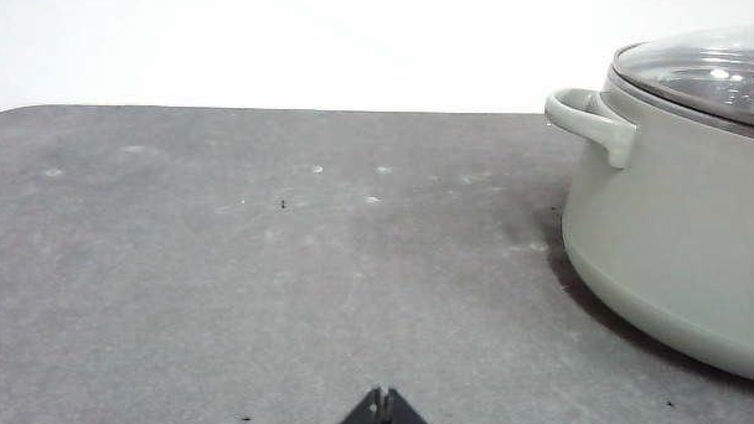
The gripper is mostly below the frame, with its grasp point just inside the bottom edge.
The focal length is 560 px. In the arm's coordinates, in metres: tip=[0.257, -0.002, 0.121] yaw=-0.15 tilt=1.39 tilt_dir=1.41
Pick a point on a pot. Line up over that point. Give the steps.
Pot: pixel (666, 213)
Going straight down, the gripper lands: below the image
Gap right in the image ≈ 0.148 m
Gap up in the image ≈ 0.173 m
Image right, in the arm's axes = (cos(yaw), sin(yaw)) = (cos(-0.15), sin(-0.15)) = (0.989, -0.149)
Image up, in the arm's axes = (-sin(yaw), cos(yaw)) = (0.149, 0.989)
Move = gap right * image right + gap up * image up = 0.148 * (0.989, -0.149) + 0.173 * (0.149, 0.989) = (0.172, 0.149) m
Goal = tip + move = (0.257, -0.002) + (0.172, 0.149) = (0.429, 0.147) m
Distance to move = sqrt(0.172^2 + 0.149^2) = 0.228 m
Lined up before moving (within 0.02 m)? 0.228 >= 0.02, so no
